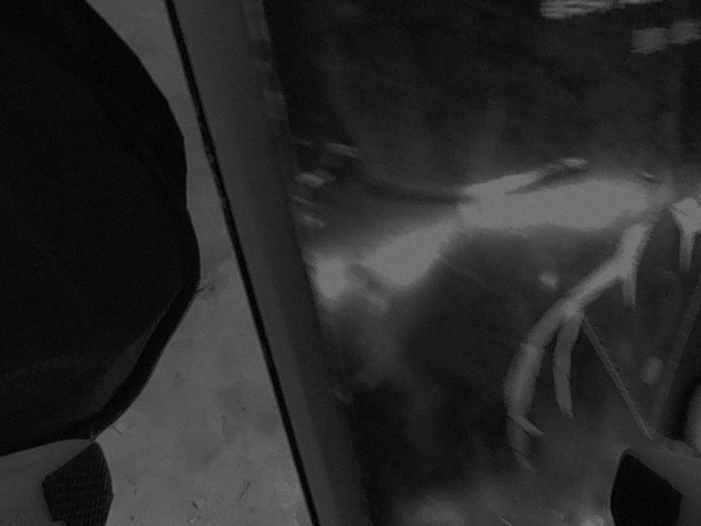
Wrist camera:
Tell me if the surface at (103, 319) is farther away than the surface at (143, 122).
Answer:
no
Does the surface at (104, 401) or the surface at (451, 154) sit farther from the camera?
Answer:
surface at (104, 401)
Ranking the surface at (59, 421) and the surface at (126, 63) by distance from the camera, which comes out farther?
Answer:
surface at (126, 63)
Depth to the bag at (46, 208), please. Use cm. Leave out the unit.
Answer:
22.6
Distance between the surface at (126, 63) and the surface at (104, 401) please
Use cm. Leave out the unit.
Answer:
20.3
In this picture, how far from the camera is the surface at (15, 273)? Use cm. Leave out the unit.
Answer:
20.1
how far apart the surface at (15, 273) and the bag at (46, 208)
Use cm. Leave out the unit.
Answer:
3.8
